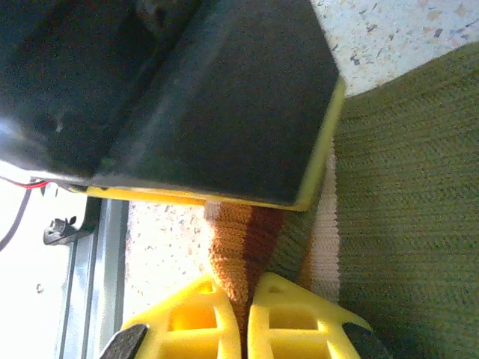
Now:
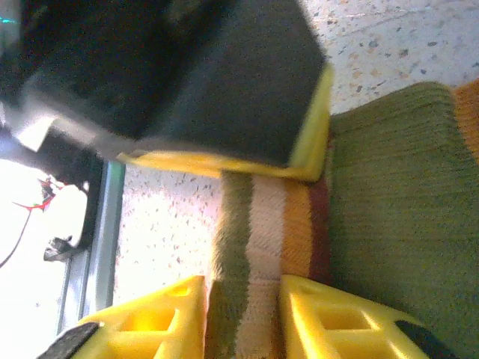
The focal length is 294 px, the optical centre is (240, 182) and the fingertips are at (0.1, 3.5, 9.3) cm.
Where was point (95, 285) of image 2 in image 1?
[103, 273]
